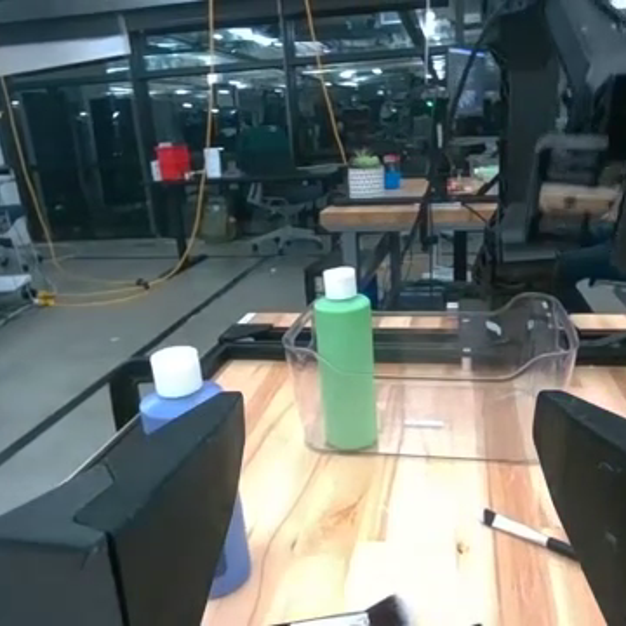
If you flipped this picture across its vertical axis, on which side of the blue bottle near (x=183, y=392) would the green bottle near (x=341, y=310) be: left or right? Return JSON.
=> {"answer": "left"}
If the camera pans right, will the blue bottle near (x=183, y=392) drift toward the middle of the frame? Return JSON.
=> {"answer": "no"}
